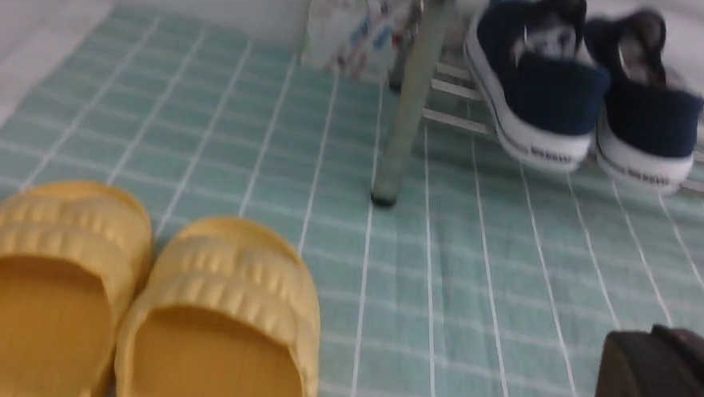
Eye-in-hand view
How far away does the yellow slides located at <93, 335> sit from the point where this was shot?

0.386 metres

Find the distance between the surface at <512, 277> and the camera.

0.541 metres

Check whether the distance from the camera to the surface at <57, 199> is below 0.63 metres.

Yes

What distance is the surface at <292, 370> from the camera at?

0.392 metres

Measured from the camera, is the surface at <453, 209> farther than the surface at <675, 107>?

Yes

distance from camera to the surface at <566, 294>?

0.539 metres

